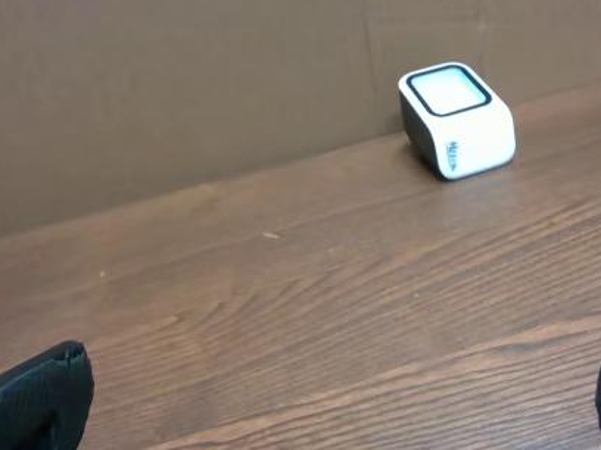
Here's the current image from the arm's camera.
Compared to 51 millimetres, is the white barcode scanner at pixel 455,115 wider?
Yes.
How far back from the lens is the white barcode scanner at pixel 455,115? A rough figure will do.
491 millimetres.
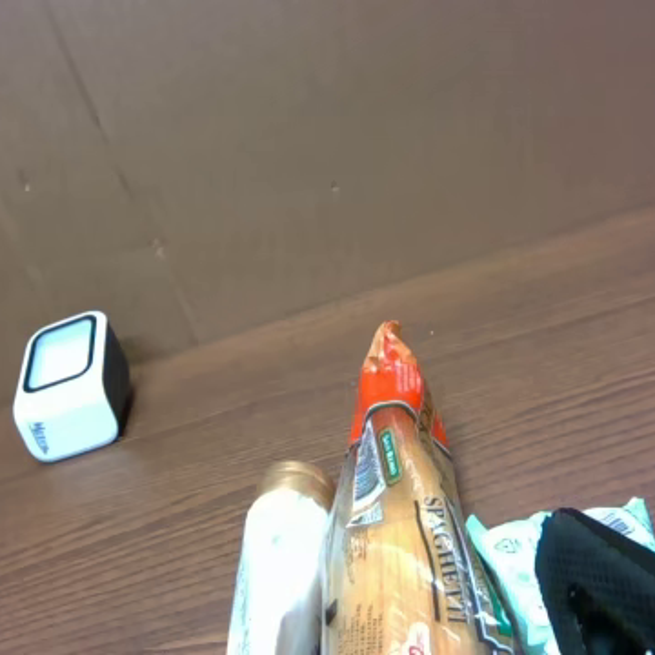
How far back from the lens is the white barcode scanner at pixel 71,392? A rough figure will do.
525 millimetres.
